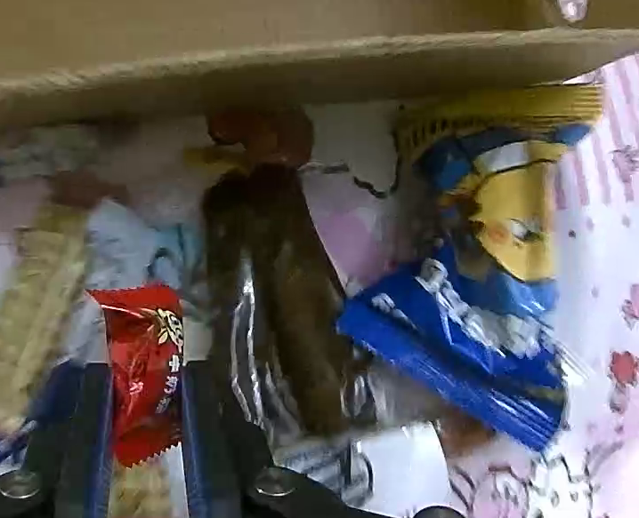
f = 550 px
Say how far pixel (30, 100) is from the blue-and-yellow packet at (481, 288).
Roughly 12.3 cm in a straight line.
